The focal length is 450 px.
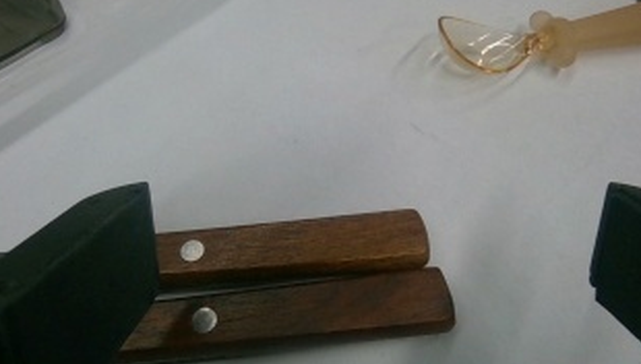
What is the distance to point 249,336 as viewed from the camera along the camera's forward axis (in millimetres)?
107

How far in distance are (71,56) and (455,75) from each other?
0.144 m

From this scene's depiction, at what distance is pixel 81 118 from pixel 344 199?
0.300 ft

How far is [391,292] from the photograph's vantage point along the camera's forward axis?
0.371ft

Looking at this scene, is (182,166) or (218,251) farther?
(182,166)

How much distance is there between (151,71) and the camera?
0.536 feet

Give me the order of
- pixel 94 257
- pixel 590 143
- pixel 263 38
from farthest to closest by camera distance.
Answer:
pixel 263 38
pixel 590 143
pixel 94 257

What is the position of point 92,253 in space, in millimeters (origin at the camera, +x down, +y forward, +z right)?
(10, 64, -32)

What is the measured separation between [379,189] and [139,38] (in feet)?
0.359

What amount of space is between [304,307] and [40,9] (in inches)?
5.56

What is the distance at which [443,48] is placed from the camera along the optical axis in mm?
179

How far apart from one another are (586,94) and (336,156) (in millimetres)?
103

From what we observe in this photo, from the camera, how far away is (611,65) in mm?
178

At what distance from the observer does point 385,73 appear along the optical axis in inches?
6.66

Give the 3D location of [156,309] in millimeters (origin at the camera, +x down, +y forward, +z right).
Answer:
(30, 108, -39)

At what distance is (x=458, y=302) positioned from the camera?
12.3 centimetres

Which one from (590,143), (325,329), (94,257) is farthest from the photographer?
(590,143)

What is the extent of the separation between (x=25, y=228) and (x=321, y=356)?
9.0cm

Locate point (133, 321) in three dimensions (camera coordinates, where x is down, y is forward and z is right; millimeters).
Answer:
(24, 79, -32)

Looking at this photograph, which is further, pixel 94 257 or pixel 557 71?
pixel 557 71

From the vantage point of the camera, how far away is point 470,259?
5.11 inches

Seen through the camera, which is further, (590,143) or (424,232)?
(590,143)

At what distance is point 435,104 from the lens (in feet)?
0.531
